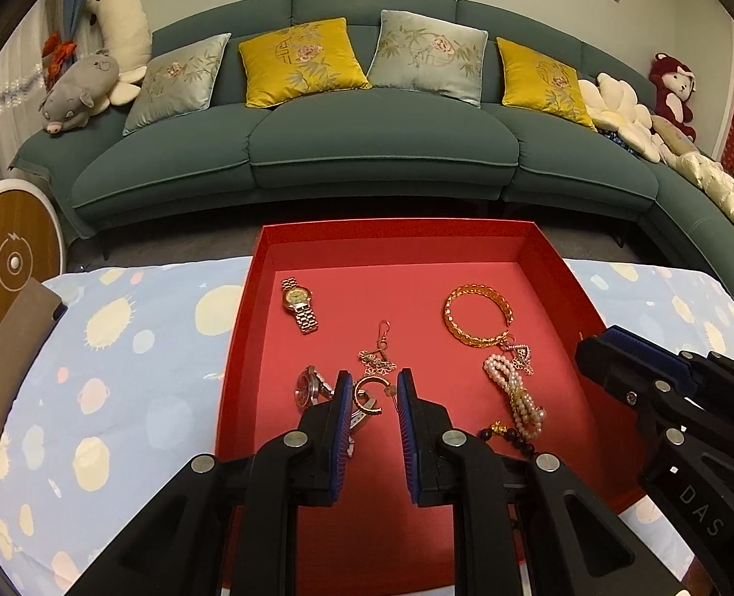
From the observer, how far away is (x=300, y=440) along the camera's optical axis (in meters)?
0.074

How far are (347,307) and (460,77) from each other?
3.412 ft

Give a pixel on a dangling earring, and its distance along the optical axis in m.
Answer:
(377, 355), 0.210 m

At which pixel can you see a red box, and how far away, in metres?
[548, 265], 0.229 metres

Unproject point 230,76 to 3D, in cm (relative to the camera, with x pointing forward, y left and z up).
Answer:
(85.7, 52.6, 84.6)

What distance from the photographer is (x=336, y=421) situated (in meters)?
0.085

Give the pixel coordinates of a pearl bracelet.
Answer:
[517,392]

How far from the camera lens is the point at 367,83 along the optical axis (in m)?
0.873

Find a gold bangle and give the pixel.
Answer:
[478,314]

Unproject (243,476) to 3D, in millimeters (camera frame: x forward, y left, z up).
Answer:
(67, 33, -47)

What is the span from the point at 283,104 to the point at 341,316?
2.820ft

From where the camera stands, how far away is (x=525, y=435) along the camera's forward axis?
161 millimetres

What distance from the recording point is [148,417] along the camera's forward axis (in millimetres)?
166

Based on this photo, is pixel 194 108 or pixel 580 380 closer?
pixel 580 380

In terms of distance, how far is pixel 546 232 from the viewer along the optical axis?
39.39 inches

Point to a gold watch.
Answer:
[298, 300]

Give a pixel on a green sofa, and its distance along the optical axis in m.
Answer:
(375, 136), 0.660 m

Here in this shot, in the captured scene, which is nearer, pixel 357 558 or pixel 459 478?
pixel 459 478

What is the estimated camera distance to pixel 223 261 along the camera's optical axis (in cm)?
27.5

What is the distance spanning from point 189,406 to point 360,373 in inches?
4.84

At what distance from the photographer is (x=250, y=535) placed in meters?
0.042

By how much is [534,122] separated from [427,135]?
0.421 metres

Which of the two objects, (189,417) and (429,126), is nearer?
(189,417)
